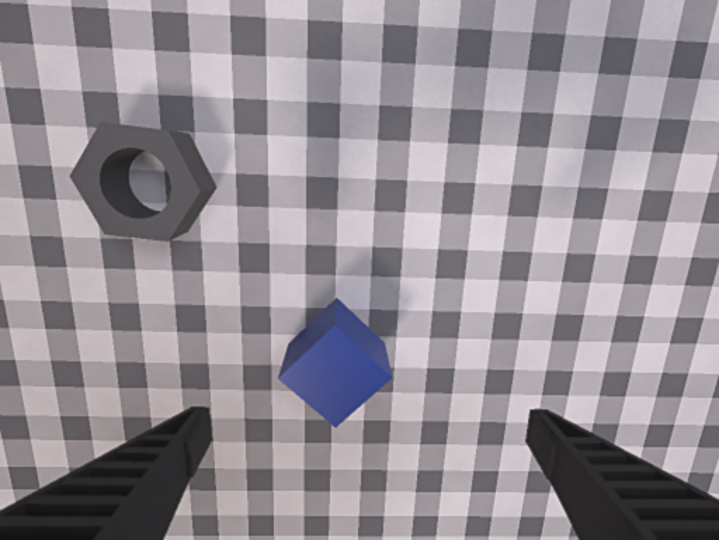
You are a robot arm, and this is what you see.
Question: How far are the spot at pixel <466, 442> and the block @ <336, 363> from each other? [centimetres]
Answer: 9.1 cm.

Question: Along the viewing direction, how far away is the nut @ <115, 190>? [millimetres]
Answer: 154 mm.

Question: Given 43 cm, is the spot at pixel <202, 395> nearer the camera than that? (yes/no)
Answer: Yes.

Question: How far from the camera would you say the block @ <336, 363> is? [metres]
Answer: 0.155 m.

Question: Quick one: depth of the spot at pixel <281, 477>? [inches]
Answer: 8.0 in.

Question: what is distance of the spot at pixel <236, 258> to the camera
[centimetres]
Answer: 17.4 cm.

